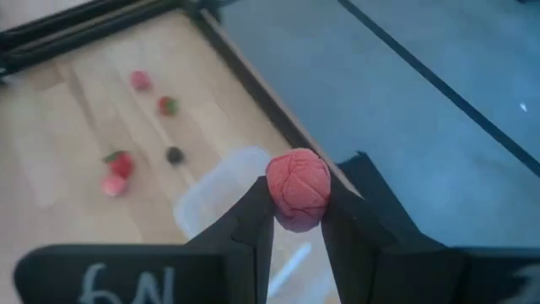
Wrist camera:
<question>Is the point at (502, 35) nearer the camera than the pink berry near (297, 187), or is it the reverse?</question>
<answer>the pink berry near (297, 187)</answer>
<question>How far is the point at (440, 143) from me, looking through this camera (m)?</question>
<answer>~1.32 m</answer>
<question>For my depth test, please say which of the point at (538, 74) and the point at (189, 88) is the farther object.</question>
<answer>the point at (538, 74)</answer>
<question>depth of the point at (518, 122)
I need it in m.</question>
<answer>~1.40 m</answer>
